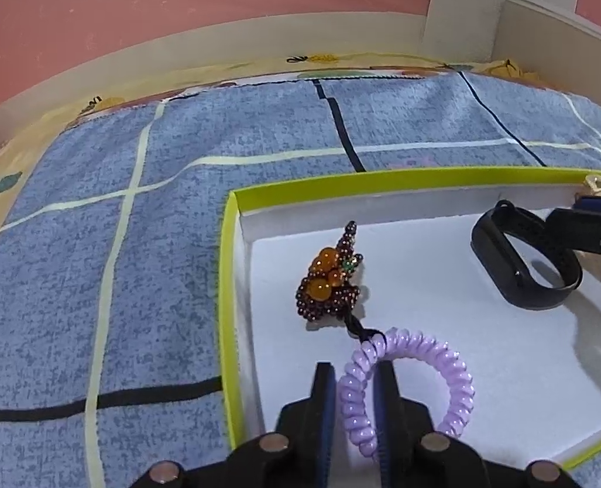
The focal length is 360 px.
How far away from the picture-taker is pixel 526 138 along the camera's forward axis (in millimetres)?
280

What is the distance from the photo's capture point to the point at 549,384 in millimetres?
118

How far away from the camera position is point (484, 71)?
1.066 metres

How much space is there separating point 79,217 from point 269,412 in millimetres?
189

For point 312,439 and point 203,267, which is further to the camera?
point 203,267

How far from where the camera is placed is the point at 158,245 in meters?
0.190

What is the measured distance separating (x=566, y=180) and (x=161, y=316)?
10.00 inches

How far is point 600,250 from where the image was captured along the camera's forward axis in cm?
11.4

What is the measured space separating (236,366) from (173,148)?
208 millimetres

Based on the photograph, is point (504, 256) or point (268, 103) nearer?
point (504, 256)

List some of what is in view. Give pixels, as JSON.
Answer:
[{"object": "purple coil hair tie", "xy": [451, 375]}, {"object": "black wristband", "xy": [521, 258]}]

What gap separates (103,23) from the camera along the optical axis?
915 mm

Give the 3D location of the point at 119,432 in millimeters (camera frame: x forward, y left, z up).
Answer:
(117, 76, -72)

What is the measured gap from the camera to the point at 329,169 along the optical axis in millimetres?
238

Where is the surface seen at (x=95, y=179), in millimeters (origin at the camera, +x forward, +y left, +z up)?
(248, 162, 54)

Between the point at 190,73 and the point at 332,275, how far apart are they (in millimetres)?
1213

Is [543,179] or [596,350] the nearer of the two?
[596,350]

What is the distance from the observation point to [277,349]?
144 millimetres
